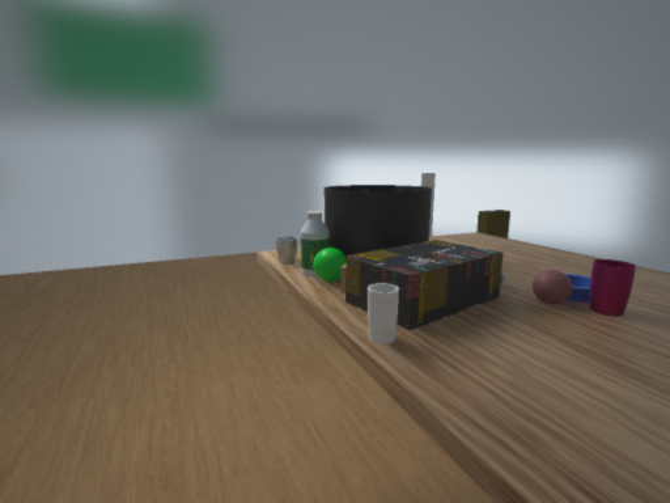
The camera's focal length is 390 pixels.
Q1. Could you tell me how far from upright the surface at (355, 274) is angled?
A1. ~0°.

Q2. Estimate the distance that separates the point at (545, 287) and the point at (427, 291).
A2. ~8.7 in.

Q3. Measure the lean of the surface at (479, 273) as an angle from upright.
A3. ~0°.

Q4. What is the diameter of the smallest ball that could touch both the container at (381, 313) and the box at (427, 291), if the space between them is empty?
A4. ~1.0 in.

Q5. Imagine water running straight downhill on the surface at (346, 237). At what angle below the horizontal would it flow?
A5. ~90°.

